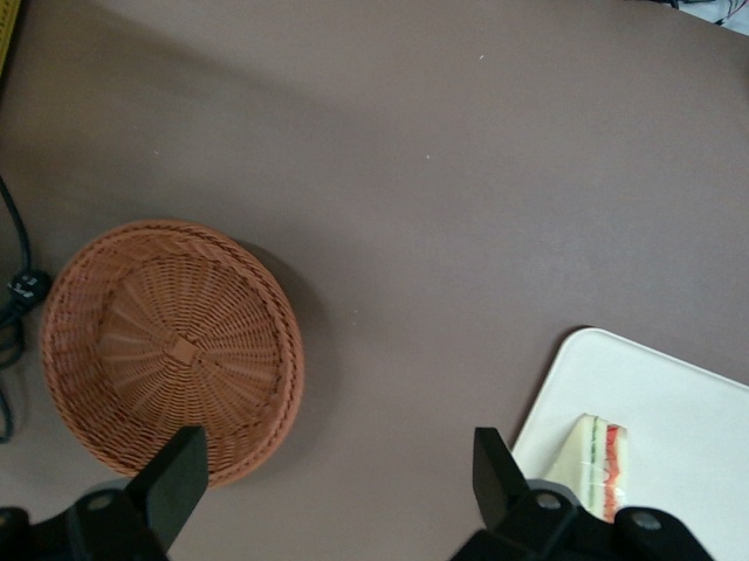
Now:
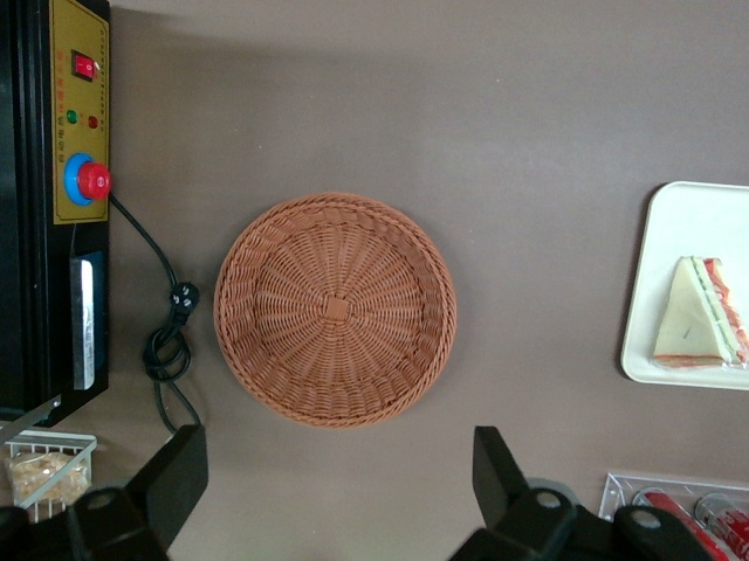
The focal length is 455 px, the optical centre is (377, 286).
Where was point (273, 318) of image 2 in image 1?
[117, 338]
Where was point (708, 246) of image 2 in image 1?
[616, 411]
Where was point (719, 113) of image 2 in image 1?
[665, 267]
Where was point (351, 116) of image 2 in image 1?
[260, 148]
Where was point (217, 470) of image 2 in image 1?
[17, 482]
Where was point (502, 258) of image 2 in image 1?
[383, 352]
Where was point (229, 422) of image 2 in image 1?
[46, 434]
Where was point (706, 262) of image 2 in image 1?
[609, 428]
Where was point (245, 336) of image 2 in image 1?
[77, 348]
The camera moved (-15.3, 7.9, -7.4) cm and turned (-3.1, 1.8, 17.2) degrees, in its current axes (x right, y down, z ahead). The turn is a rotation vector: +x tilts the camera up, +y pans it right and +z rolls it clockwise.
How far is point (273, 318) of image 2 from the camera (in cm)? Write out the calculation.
Same point in image 1: (117, 338)
Lens distortion: small
Corrected for the turn = (117, 338) rotated by (3.1, -1.8, -17.2) degrees = (124, 391)
Shift in x = 124 − 273 = -149 px
Pixels from centre = 124 − 377 = -253 px
Depth = (focal length × move right − pixels from centre × move ahead) / shift = (455 × (-15.3) − (-253) × (-7.4)) / (-149) = (-6961.5 − 1872.2) / (-149) = -8833.7 / (-149) = 59.3 cm
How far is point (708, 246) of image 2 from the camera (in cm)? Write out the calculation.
Same point in image 1: (616, 411)
Lens distortion: small
Corrected for the turn = (616, 411) rotated by (3.1, -1.8, -17.2) degrees = (618, 312)
Shift in x = 618 − 708 = -90 px
Pixels from centre = 618 − 377 = 241 px
Depth = (focal length × move right − pixels from centre × move ahead) / shift = (455 × (-15.3) − 241 × (-7.4)) / (-90) = (-6961.5 − (-1783.4)) / (-90) = -5178.1 / (-90) = 57.5 cm
